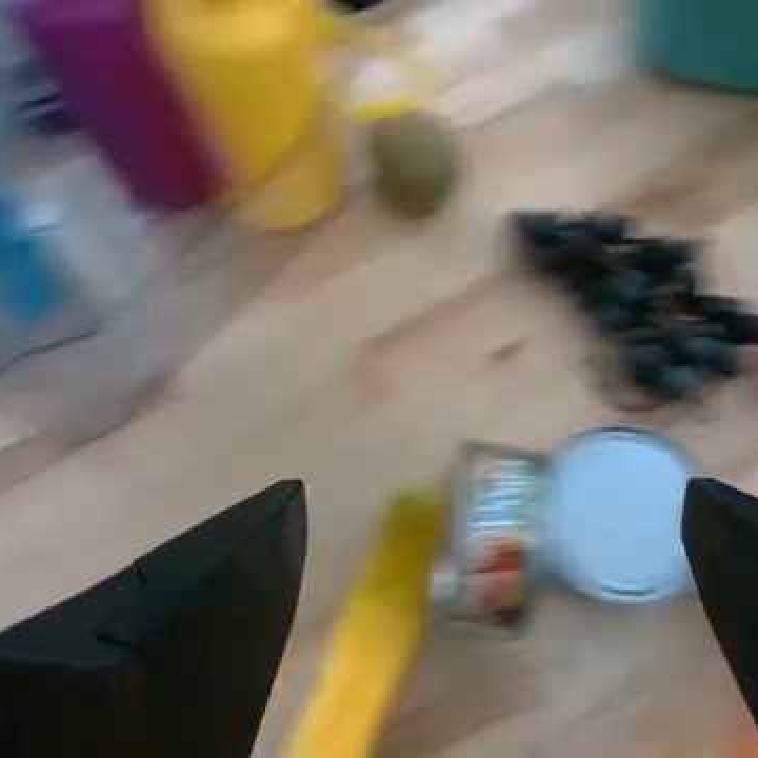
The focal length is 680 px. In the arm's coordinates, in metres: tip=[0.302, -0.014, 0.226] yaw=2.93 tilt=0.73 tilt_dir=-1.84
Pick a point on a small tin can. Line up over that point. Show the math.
Small tin can: at (495, 559)
Spot straight below the gripper: (436, 605)
Offset right in the picture ≈ 0.020 m
Offset up in the picture ≈ 0.012 m
Picture right, in the arm's axes = (cos(yaw), sin(yaw)) = (cos(2.93), sin(2.93)) = (-0.978, 0.210)
Picture up, in the arm's axes = (-sin(yaw), cos(yaw)) = (-0.210, -0.978)
Move = offset right × picture right + offset up × picture up = 0.020 × (-0.978, 0.210) + 0.012 × (-0.210, -0.978) = (-0.022, -0.008) m
Goal = tip + move = (0.302, -0.014) + (-0.022, -0.008) = (0.280, -0.022) m
Length of the move = √((-0.022)² + (-0.008)²) = 0.023 m
Already lined up (within 0.02 m)? 0.023 ≥ 0.02, so no
